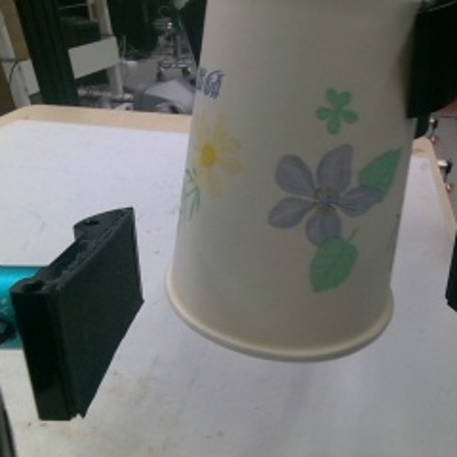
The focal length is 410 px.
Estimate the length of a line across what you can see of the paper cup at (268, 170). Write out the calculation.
True size ≈ 5.1 cm
Endpoints: (187, 161), (402, 187)
Apparent size = √((402 - 187)² + (187 - 161)²) = 217 px
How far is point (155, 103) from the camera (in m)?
1.90
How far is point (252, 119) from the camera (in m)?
0.09
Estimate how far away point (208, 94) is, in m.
0.09
